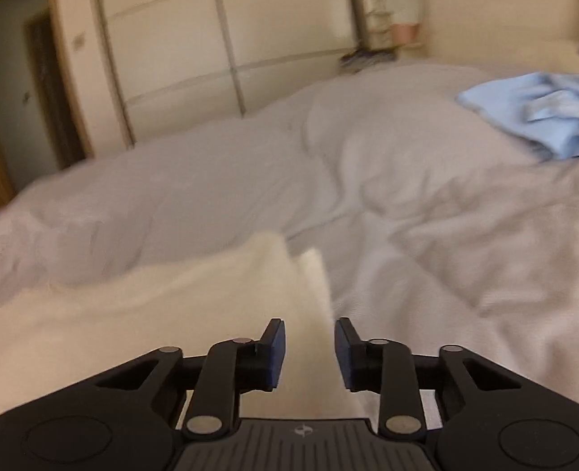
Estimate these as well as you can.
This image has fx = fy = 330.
[request] What depth would a depth sensor at the camera report for pixel column 401, row 23? (in cm) Digits only.
[reply] 160.6
[request] What depth would a depth sensor at the camera report for pixel column 239, row 78? (in cm) Digits only.
[reply] 211.9
[request] What depth would a depth sensor at the camera report for pixel column 259, row 425? (in cm) Digits only.
[reply] 5.6
